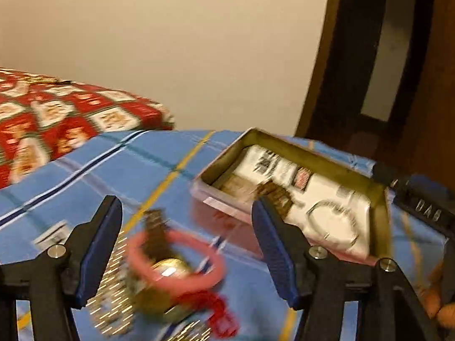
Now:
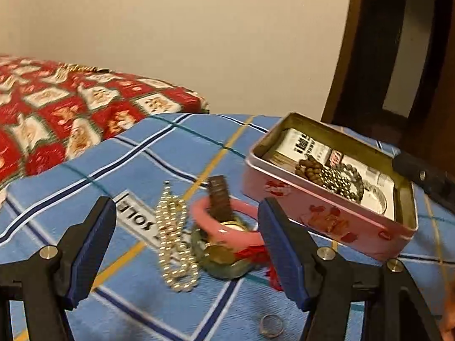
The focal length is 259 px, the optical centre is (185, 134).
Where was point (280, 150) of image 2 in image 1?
[238, 171]
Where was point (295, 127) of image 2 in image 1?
[258, 143]
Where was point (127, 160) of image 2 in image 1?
[67, 185]
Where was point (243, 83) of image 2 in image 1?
[215, 92]
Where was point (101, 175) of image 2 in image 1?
[37, 203]
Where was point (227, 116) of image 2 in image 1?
[184, 133]
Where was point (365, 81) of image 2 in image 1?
[342, 87]
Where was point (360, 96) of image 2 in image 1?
[337, 103]
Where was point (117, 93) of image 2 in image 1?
[73, 107]
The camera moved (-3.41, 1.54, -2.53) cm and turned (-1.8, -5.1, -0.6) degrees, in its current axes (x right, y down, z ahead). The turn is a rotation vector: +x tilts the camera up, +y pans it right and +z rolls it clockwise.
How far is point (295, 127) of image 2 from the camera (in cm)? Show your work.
Same point in image 1: (258, 143)
Lens distortion: too large to triangulate
Depth ≈ 35.5 cm
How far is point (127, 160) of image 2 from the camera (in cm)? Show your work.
Same point in image 1: (67, 185)
Lens distortion: too large to triangulate
Depth ≈ 27.1 cm
